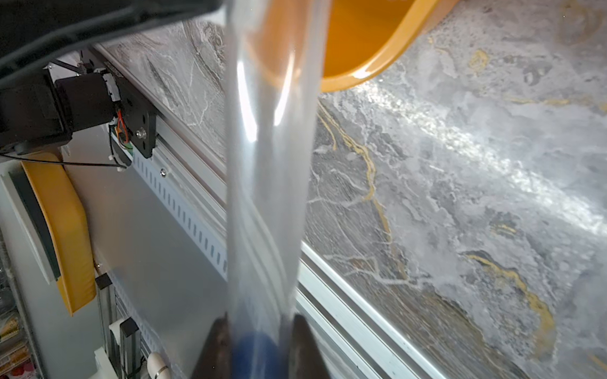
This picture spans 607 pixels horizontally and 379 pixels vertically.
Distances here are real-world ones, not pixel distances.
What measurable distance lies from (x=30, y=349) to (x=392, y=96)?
1494 millimetres

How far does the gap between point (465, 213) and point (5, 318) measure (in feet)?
4.397

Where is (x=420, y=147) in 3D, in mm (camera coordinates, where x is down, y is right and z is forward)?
(-22, 60, 199)

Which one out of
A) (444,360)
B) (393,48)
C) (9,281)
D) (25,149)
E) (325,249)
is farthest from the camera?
(9,281)

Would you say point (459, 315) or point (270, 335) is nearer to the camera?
point (270, 335)

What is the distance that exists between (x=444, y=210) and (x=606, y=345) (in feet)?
0.252

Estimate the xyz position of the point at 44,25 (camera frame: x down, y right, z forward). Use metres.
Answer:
(-0.029, -0.050, 0.060)

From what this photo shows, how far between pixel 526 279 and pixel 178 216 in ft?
1.139

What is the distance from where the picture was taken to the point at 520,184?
0.577ft

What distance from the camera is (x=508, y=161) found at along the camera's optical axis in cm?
17.5

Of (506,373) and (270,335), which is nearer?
(270,335)

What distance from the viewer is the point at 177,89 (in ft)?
1.106

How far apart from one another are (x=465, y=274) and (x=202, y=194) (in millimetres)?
251

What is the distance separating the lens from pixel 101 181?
59.5 cm

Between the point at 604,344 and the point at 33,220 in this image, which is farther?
the point at 33,220

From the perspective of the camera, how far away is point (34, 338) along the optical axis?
1.118 meters

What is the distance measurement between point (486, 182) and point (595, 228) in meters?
0.040

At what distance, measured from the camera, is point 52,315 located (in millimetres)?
1041

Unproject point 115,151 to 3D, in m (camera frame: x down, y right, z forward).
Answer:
(-0.051, -0.278, 0.497)

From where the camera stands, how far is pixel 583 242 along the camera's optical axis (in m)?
0.170

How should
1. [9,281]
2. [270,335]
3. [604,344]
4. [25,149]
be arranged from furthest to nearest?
[9,281], [25,149], [604,344], [270,335]

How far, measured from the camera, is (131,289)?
0.681 meters

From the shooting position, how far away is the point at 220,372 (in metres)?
0.079
